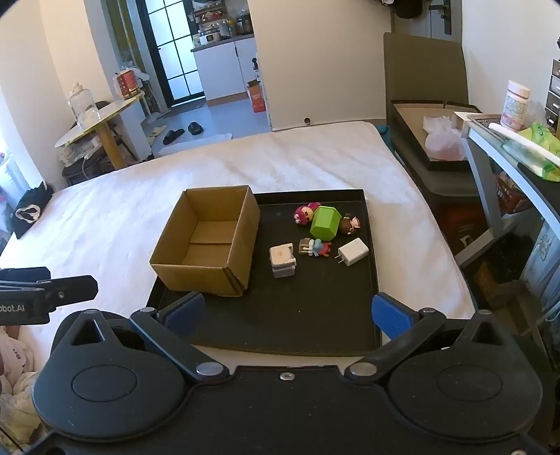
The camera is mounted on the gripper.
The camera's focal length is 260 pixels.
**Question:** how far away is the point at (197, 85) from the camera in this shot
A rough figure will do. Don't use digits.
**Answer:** Ten feet

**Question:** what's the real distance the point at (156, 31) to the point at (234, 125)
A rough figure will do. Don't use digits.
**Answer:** Seven feet

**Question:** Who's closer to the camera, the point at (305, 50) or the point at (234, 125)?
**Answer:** The point at (305, 50)

